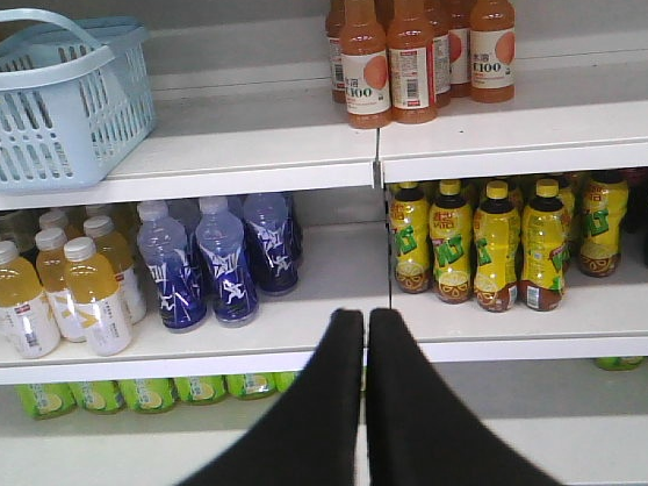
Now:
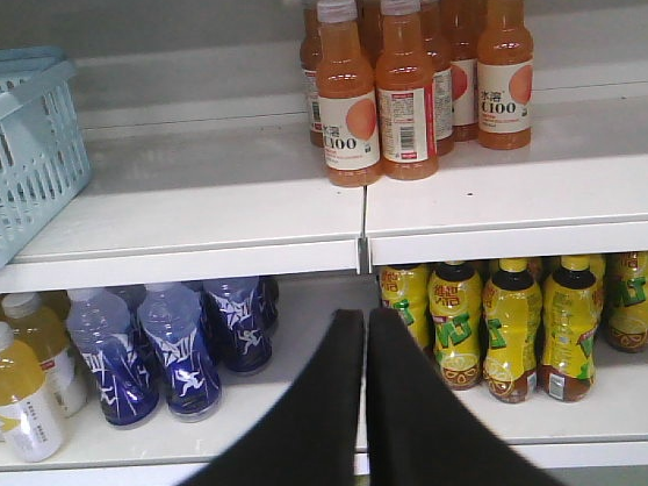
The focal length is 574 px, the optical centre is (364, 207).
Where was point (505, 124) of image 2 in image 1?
[492, 81]
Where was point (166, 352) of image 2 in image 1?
[216, 265]
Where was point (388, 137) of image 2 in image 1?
[397, 88]
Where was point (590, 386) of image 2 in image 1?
[561, 298]
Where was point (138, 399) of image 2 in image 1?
[191, 307]
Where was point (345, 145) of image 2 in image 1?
[363, 94]
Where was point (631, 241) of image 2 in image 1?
[584, 162]
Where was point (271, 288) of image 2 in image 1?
[297, 229]
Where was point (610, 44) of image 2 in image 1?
[583, 20]
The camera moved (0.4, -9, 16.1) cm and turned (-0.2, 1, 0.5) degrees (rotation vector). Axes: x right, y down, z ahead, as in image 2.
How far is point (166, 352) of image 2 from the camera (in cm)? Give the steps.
Same point in image 1: (216, 265)
Lens distortion: small
With the camera's turn undone = (216, 265) rotated by (0.2, -1, -0.5) degrees = (206, 265)
Disparity in y = 265 - 352 = -87 px
Pixels from centre = 265 - 207 = 58 px
Depth = (focal length * move down - pixels from centre * move ahead) / disparity = (574 * (-9) - 58 * 16.1) / (-87) = (-5166 - 933.8) / (-87) = -6099.8 / (-87) = 70.1 cm
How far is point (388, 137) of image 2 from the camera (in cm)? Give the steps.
Same point in image 1: (397, 88)
Lens distortion: small
With the camera's turn undone = (397, 88) rotated by (0.2, -1, -0.5) degrees = (386, 86)
Disparity in y = 86 - 137 = -51 px
Pixels from centre = 86 - 207 = -121 px
Depth = (focal length * move down - pixels from centre * move ahead) / disparity = (574 * (-9) - (-121) * 16.1) / (-51) = (-5166 - (-1948.1)) / (-51) = -3217.9 / (-51) = 63.1 cm
